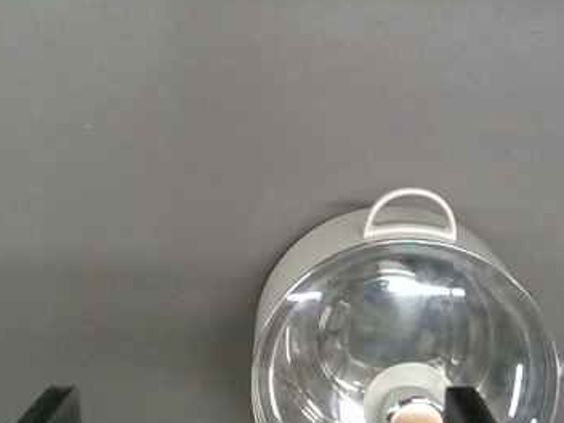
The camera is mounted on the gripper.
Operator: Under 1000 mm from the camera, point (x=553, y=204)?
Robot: Yep
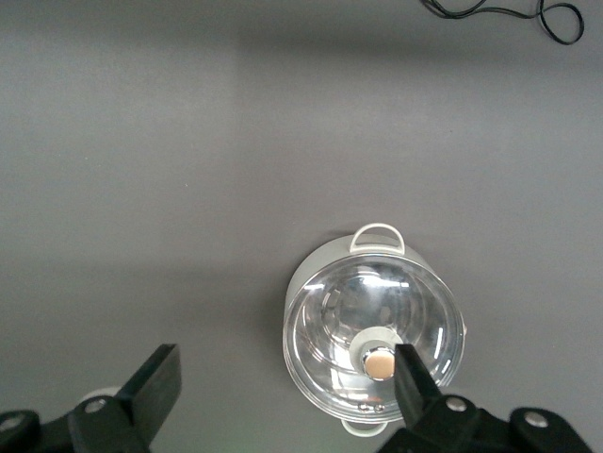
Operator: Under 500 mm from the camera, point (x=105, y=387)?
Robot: Nope
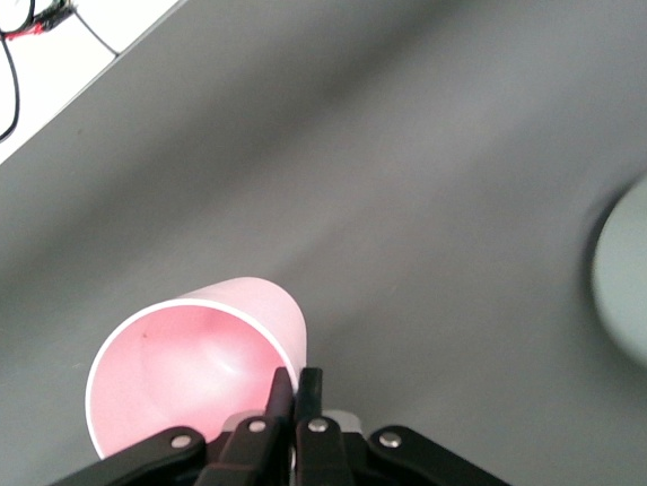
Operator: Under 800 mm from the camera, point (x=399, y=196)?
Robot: Yep
